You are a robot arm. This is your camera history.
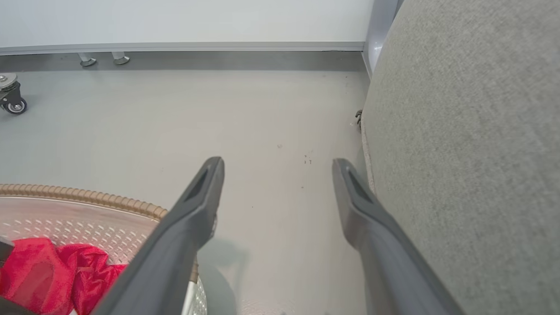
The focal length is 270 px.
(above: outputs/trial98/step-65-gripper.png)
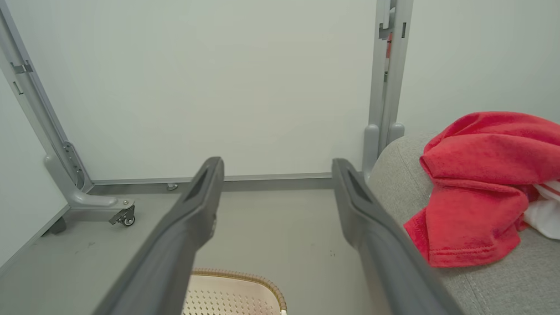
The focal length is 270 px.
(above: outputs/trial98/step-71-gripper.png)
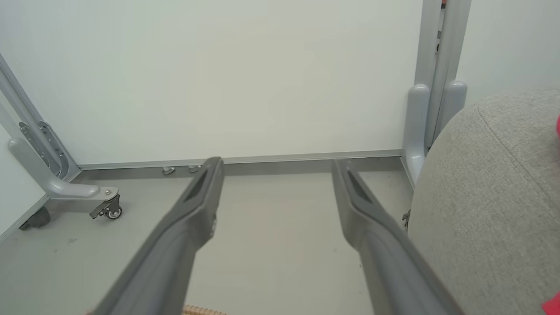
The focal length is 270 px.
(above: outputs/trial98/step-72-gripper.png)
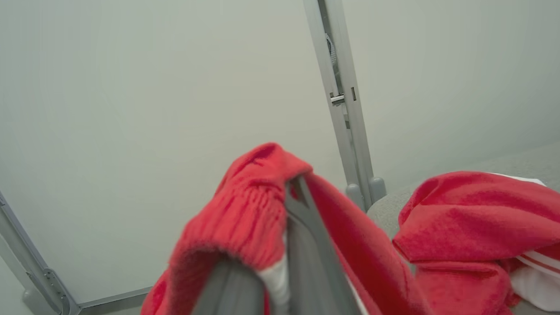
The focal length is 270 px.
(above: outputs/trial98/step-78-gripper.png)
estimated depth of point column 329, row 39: 25.7 inches
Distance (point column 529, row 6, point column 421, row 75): 11.8 inches
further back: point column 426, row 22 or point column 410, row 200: point column 426, row 22
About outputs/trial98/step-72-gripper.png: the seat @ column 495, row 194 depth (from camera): 8.5 inches
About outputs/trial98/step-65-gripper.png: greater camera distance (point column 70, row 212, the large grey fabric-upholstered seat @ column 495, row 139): point column 70, row 212
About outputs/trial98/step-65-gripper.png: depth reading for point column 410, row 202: 7.2 inches
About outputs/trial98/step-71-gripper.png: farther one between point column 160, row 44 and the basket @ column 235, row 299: point column 160, row 44
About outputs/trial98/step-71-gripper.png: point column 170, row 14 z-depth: 25.4 inches
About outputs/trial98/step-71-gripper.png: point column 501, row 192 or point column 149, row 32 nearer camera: point column 501, row 192
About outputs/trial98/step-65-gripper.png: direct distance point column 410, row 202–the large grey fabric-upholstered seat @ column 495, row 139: 3.0 inches
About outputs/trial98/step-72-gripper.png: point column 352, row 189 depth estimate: 3.7 inches
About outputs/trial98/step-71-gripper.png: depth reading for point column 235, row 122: 31.0 inches
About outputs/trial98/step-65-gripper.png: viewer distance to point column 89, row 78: 24.1 inches
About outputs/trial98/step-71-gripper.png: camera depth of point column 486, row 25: 24.5 inches
